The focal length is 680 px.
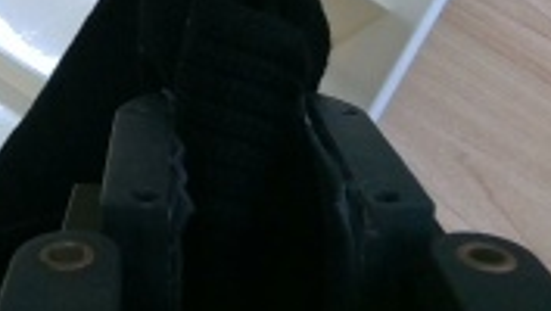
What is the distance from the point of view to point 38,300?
2.41 inches

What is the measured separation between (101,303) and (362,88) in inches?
4.24

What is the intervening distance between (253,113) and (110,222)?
2.5 cm

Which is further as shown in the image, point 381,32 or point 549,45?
point 549,45

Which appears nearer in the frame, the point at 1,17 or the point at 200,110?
the point at 200,110

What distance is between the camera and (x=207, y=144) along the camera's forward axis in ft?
0.287

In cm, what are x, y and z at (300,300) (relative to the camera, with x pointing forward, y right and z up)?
(8.7, 0.3, -1.8)

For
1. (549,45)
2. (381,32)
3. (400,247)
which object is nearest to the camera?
(400,247)

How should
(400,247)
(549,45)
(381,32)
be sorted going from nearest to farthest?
(400,247) → (381,32) → (549,45)

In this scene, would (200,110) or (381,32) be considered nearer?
(200,110)

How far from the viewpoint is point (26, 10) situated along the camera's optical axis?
0.641 ft

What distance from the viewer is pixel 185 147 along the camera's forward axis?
87 millimetres

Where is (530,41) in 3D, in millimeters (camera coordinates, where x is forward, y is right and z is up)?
(245, 86, 40)

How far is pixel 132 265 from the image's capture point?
73 mm

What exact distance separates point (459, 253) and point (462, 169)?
0.536 feet

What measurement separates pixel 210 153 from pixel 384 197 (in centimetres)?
2.3

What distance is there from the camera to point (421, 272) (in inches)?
2.95

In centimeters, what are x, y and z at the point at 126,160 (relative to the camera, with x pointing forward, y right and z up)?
(8.0, -1.8, -0.1)

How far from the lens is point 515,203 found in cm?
23.7

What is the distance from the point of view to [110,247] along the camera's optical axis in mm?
69

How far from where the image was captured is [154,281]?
0.074 m

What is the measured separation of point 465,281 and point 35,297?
1.62 inches

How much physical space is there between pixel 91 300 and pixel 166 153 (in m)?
0.025
